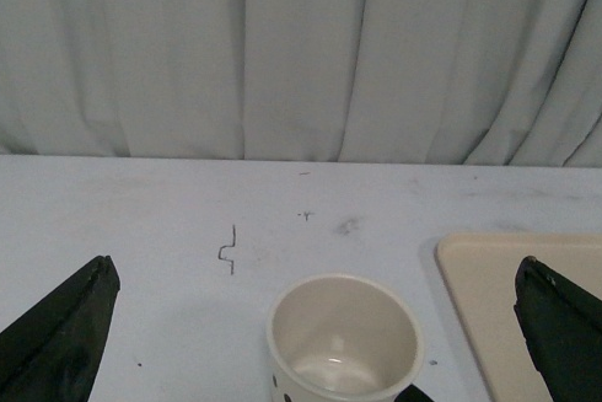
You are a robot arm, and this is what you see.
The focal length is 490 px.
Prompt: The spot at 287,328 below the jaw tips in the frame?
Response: Yes

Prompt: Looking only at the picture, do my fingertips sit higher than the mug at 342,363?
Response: Yes

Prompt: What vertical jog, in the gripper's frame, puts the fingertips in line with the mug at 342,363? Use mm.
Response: Down: 257 millimetres

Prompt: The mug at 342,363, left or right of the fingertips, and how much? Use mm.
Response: Right: 54 millimetres

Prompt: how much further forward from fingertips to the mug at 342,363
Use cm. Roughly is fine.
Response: 17 centimetres

